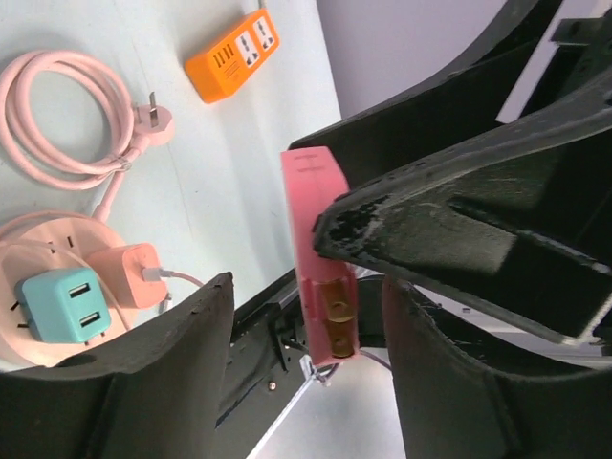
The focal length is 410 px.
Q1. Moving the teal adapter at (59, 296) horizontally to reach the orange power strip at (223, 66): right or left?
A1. right

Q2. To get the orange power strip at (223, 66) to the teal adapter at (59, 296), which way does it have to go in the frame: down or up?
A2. down

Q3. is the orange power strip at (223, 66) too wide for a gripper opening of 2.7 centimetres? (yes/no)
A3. yes

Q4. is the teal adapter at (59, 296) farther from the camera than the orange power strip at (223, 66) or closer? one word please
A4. closer

